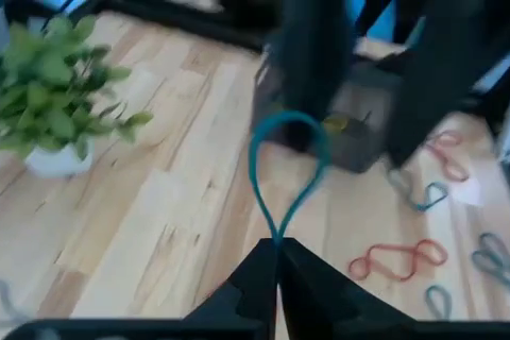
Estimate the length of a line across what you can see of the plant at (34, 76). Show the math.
True span ≈ 9.4 cm
Edge pixels: (28, 32), (46, 150)
Span in pixels = sqrt((46 - 28)^2 + (150 - 32)^2) = 119 px
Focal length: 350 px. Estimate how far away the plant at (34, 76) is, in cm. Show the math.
Depth = focal length * true span / span in pixels = 350 * 9.4 / 119 = 27.6 cm
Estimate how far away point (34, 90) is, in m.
0.268
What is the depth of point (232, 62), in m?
0.596
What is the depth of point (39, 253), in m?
0.331
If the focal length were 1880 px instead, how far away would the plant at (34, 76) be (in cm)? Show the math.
Depth = focal length * true span / span in pixels = 1880 * 9.4 / 119 = 148.5 cm
